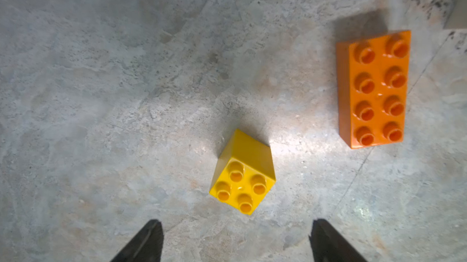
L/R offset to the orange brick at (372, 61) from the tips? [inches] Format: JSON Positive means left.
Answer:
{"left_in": -2.9}
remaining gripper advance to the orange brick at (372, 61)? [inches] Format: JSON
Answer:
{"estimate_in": 1.8}
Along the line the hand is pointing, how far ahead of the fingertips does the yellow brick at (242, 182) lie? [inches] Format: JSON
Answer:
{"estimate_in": 1.1}
